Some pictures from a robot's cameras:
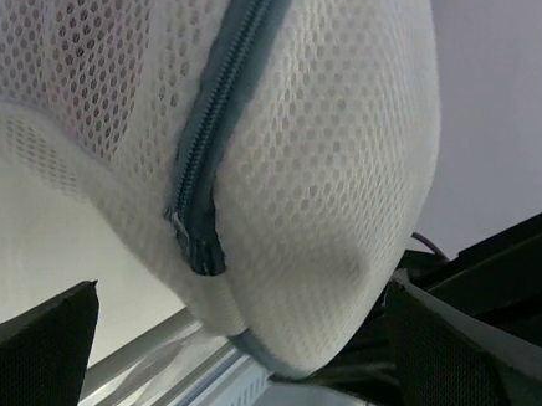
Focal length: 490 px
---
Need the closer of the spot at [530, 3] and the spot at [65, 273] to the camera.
the spot at [65, 273]
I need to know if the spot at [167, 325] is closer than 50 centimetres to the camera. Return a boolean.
true
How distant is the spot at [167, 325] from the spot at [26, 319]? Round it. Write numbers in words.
twenty-one centimetres
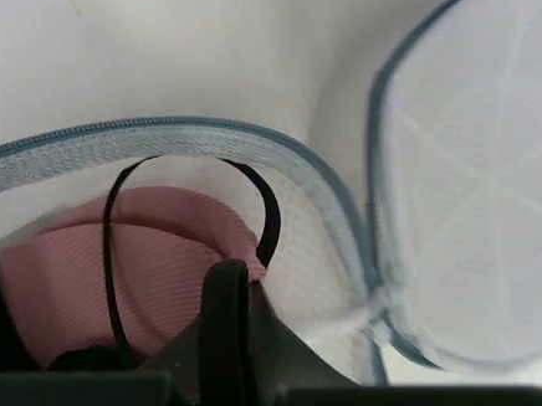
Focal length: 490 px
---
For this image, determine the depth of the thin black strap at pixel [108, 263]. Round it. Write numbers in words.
nineteen centimetres
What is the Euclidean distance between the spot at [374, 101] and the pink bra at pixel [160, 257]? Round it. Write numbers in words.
eleven centimetres
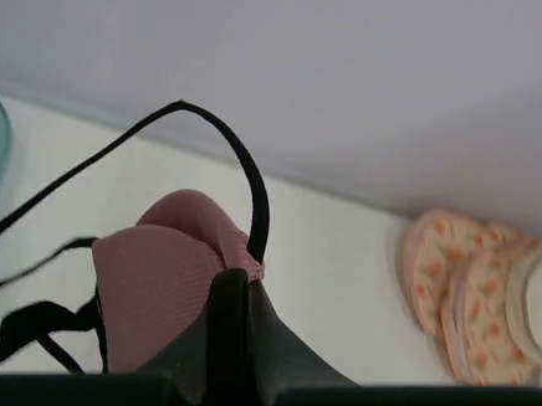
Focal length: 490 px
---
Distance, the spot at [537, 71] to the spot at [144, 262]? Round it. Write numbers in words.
forty-eight centimetres
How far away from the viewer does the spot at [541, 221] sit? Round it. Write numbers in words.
eighty centimetres
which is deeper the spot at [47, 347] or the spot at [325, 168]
the spot at [325, 168]
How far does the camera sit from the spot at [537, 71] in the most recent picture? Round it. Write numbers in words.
fifty-one centimetres
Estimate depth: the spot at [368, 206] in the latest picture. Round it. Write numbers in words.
seventy-two centimetres
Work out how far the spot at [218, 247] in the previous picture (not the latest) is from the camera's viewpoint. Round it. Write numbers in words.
seventeen centimetres
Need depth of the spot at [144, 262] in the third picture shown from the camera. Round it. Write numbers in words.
eighteen centimetres
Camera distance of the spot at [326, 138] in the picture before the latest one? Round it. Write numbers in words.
twenty-two centimetres
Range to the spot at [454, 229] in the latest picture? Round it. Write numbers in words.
seventy-two centimetres
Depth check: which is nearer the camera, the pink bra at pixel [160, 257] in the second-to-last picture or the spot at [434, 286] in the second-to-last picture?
the pink bra at pixel [160, 257] in the second-to-last picture
